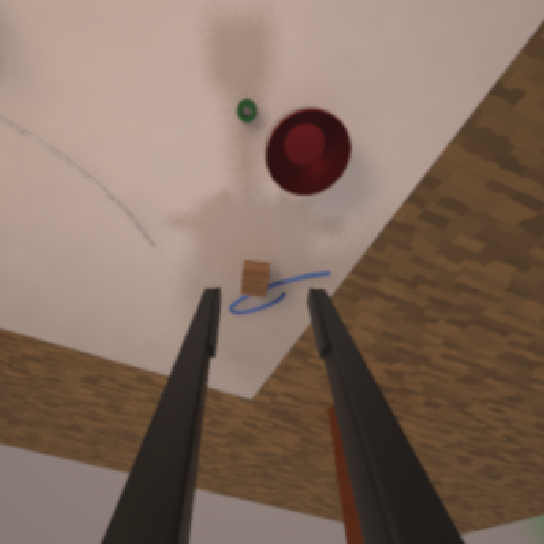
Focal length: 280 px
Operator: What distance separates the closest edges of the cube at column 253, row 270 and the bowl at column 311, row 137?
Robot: ~12.9cm.
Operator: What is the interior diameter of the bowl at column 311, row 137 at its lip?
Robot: ~8.4cm.
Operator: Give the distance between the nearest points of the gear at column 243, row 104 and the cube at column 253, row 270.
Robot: ~18.9cm.
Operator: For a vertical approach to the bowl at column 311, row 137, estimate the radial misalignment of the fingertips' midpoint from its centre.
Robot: ~3.6cm.
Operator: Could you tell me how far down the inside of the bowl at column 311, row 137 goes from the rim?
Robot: ~4.3cm.
